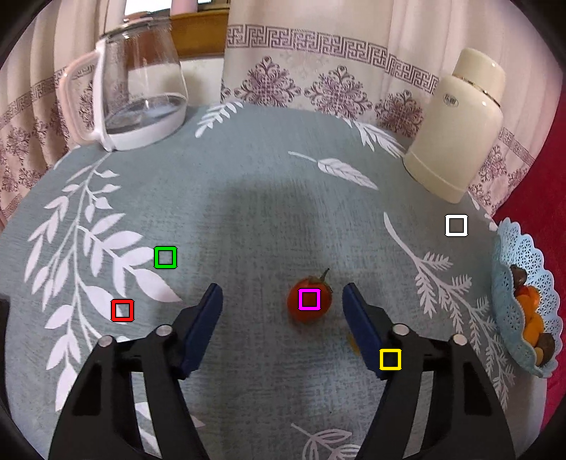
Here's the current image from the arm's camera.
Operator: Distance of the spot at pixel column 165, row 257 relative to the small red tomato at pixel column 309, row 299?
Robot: 105 mm
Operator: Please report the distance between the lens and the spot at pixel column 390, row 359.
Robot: 58 mm
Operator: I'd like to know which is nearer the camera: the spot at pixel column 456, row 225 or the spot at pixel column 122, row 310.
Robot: The spot at pixel column 122, row 310
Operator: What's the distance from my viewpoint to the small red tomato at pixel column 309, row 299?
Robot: 118 mm
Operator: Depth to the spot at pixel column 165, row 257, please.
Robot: 142 mm
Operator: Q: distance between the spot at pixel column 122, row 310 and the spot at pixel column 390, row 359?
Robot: 152 mm
